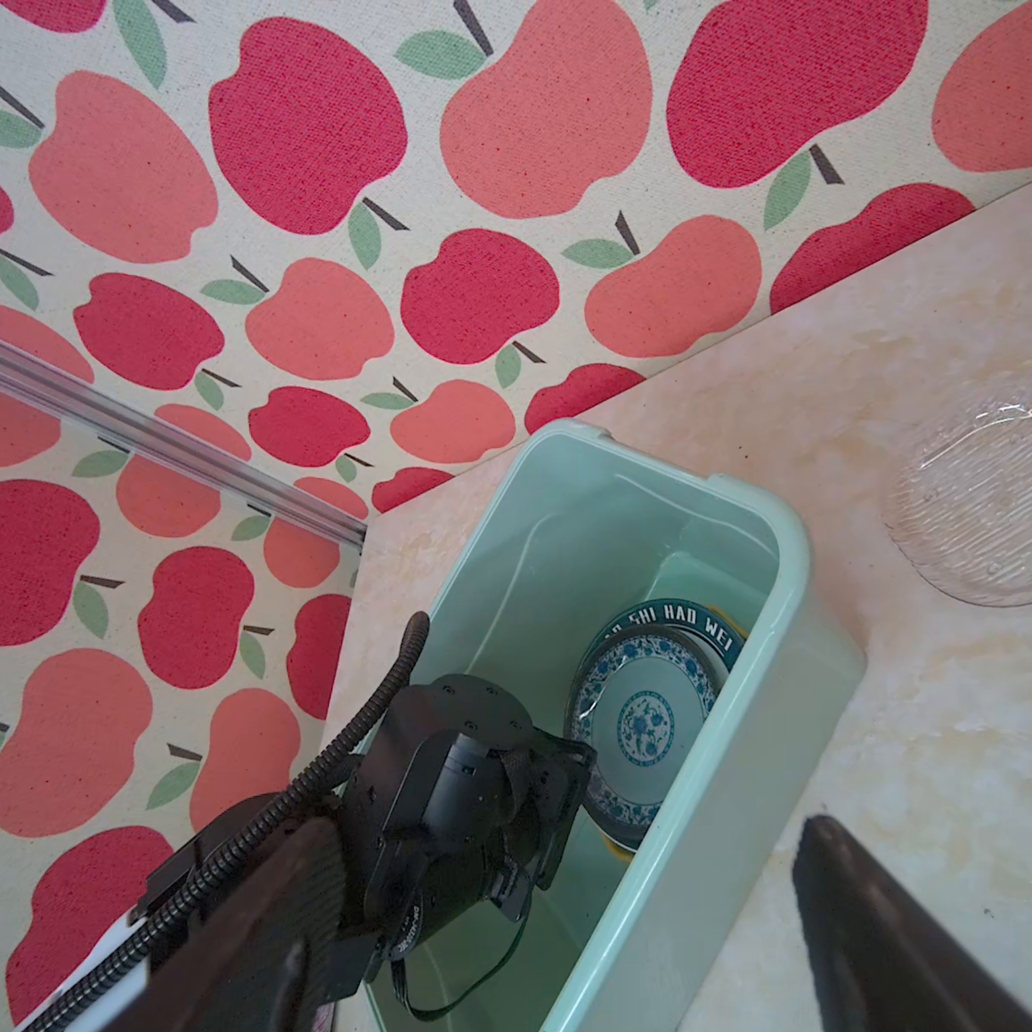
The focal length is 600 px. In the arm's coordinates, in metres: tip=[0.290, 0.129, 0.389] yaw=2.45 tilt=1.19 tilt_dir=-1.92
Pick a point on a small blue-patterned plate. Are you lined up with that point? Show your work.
Small blue-patterned plate: pixel (648, 680)
Going straight down, the gripper lands at: (987, 911)
Offset right in the picture ≈ -0.184 m
Offset up in the picture ≈ 0.155 m
Picture right, in the arm's axes = (cos(yaw), sin(yaw)) = (cos(2.45), sin(2.45)) = (-0.770, 0.638)
Picture up, in the arm's axes = (-sin(yaw), cos(yaw)) = (-0.638, -0.770)
Move = offset right × picture right + offset up × picture up = -0.184 × (-0.770, 0.638) + 0.155 × (-0.638, -0.770) = (0.043, -0.237) m
Target = tip + move = (0.290, 0.129) + (0.043, -0.237) = (0.333, -0.108) m
Length of the move = √(0.043² + (-0.237)²) = 0.241 m
Lined up (within 0.02 m)? 0.241 ≥ 0.02, so no
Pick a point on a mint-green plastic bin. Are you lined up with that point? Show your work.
Mint-green plastic bin: pixel (600, 532)
Going straight down, the gripper lands at: (987, 911)
Offset right in the picture ≈ -0.187 m
Offset up in the picture ≈ 0.265 m
Picture right, in the arm's axes = (cos(yaw), sin(yaw)) = (cos(2.45), sin(2.45)) = (-0.770, 0.638)
Picture up, in the arm's axes = (-sin(yaw), cos(yaw)) = (-0.638, -0.770)
Move = offset right × picture right + offset up × picture up = -0.187 × (-0.770, 0.638) + 0.265 × (-0.638, -0.770) = (-0.025, -0.323) m
Target = tip + move = (0.290, 0.129) + (-0.025, -0.323) = (0.265, -0.194) m
Length of the move = √((-0.025)² + (-0.323)²) = 0.324 m
Lined up (within 0.02 m)? 0.324 ≥ 0.02, so no
